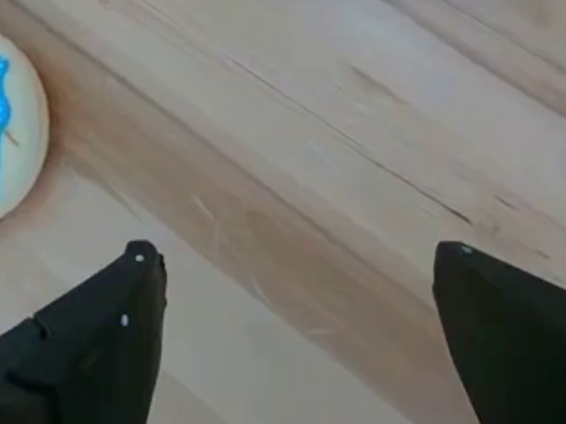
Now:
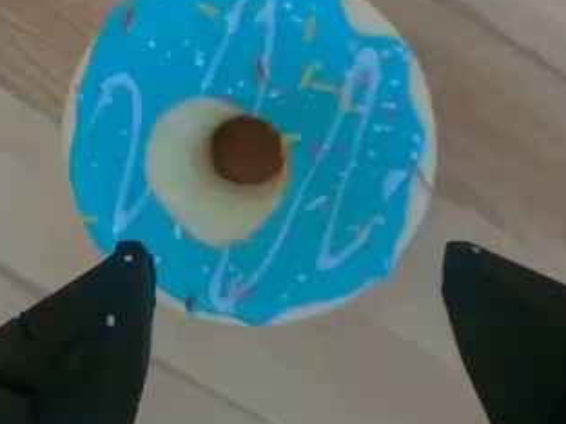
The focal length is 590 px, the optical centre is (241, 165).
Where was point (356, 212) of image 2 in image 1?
out of view
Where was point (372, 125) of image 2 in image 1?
out of view
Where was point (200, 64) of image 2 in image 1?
out of view
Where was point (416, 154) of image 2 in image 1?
[0, 119]
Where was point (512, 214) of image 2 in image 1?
[114, 184]
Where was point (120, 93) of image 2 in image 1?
out of view
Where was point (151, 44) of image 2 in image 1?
out of view
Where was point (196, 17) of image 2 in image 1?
out of view
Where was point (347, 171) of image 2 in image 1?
out of view
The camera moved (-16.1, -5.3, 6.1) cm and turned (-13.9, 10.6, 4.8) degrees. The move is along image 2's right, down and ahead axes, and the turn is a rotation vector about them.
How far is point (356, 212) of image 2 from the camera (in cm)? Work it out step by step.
Same point in image 1: out of view, so can't triangulate
Depth ≈ 12.3 cm
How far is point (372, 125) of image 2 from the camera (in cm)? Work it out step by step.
Same point in image 1: out of view, so can't triangulate
Depth ≈ 11.8 cm
